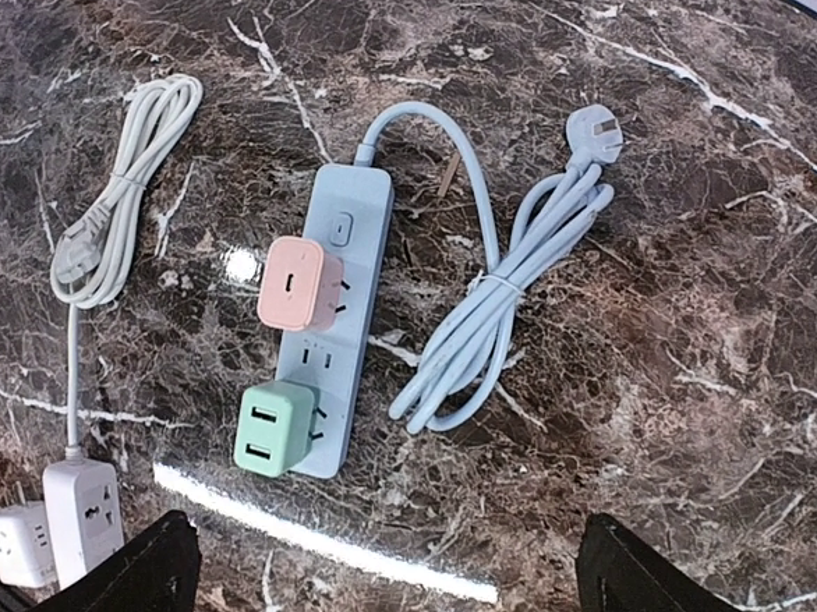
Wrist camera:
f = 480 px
Which sideways direction is toward the pink charger at column 300, row 292 for the gripper, left or right?
1) left
2) right
Answer:
1
To get the green charger at column 272, row 441 to the horizontal middle of the wrist-camera image, which way does it need to be moved sideways?
1) left
2) right
Answer:
2
Would a straight approach by the gripper miss the white power strip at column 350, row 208 by more than 20 mm?
1) Yes
2) No
Answer:
1
Which vertical direction in the frame gets the pink charger at column 300, row 292 over to the green charger at column 272, row 441?
1) down
2) up
Answer:
1
